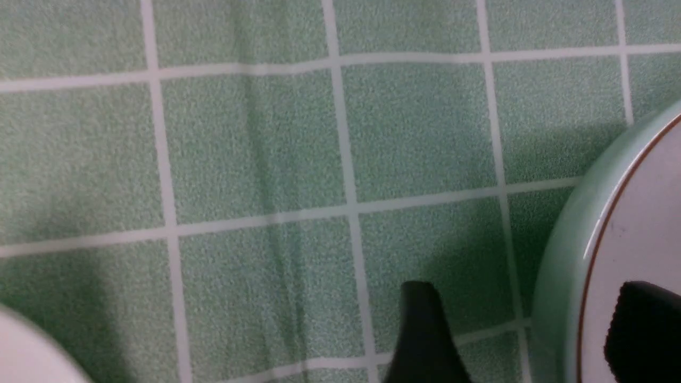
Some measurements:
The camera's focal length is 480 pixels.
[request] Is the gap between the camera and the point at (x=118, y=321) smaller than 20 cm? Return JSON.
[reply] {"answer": true}
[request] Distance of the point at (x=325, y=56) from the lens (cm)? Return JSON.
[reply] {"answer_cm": 13.7}
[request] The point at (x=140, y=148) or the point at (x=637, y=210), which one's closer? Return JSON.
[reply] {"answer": "point at (x=140, y=148)"}
